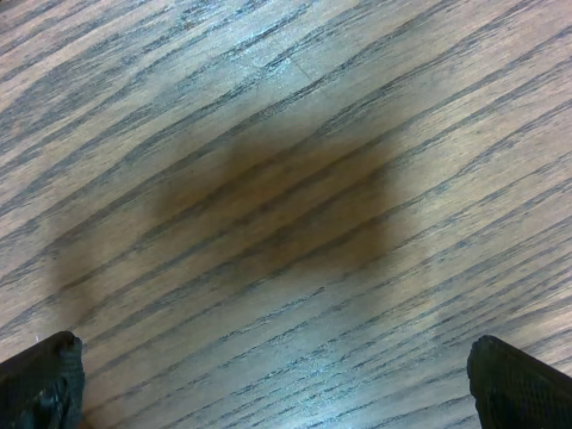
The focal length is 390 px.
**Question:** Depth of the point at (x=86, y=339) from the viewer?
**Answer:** Approximately 4.4 in.

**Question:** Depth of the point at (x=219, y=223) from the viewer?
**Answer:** Approximately 4.2 in.

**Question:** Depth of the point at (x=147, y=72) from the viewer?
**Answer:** Approximately 3.9 in.

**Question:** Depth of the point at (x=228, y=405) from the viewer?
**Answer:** Approximately 4.6 in.

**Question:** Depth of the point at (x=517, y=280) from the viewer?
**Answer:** Approximately 4.4 in.

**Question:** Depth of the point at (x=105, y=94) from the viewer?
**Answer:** Approximately 3.9 in.

